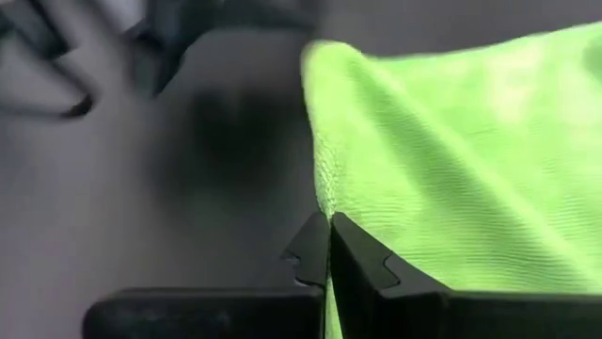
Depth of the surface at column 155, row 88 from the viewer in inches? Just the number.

7.2

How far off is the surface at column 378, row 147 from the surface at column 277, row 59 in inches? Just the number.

4.2

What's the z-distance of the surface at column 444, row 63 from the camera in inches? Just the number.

7.7

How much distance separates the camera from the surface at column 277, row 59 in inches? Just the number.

9.0

